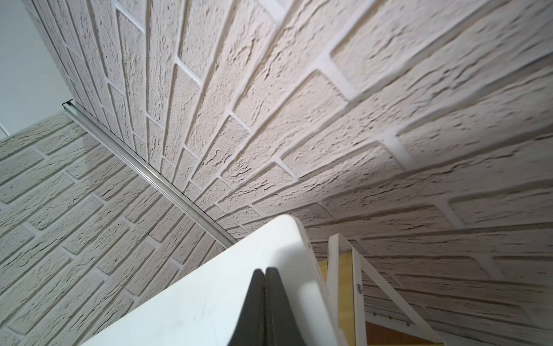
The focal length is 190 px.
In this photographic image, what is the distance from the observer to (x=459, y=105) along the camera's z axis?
148mm

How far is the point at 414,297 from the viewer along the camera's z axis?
345 millimetres

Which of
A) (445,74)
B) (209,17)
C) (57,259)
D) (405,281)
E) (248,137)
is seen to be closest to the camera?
(445,74)

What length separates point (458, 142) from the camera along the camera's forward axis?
16.4 centimetres

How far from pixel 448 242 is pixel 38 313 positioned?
818 millimetres

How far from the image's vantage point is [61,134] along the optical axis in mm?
591

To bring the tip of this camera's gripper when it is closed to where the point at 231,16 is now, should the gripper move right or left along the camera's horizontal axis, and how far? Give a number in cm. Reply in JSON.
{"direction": "left", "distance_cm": 3.5}

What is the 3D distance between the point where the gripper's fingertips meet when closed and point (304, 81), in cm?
17.1

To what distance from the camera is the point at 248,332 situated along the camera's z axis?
0.060 metres

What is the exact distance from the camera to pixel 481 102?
0.141 meters

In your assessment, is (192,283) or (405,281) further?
(405,281)

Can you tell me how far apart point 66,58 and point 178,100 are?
0.356 m

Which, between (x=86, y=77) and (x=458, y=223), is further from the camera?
(x=86, y=77)

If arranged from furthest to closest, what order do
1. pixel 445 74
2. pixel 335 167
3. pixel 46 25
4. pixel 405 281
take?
pixel 46 25 > pixel 405 281 > pixel 335 167 > pixel 445 74

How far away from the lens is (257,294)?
7.7 centimetres

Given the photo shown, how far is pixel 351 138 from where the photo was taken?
0.693 ft

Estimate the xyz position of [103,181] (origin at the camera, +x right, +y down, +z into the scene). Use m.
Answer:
(-0.505, 0.034, 0.600)

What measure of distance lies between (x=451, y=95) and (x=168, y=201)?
2.376 ft

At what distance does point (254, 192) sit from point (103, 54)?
365 mm

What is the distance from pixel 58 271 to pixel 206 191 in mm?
409

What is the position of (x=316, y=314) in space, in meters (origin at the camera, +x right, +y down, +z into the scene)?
(0.020, 0.056, 0.080)

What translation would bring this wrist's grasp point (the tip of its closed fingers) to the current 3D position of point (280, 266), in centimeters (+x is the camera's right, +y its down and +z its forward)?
(0.7, -0.2, 0.9)

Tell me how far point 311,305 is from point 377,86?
165 millimetres

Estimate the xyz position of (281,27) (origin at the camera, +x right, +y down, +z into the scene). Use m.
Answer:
(0.013, -0.119, 0.174)

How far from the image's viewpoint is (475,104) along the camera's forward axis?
14.3 centimetres

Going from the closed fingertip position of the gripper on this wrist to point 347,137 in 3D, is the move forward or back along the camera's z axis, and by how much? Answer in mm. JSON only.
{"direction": "forward", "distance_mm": 117}

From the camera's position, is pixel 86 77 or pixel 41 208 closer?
pixel 86 77
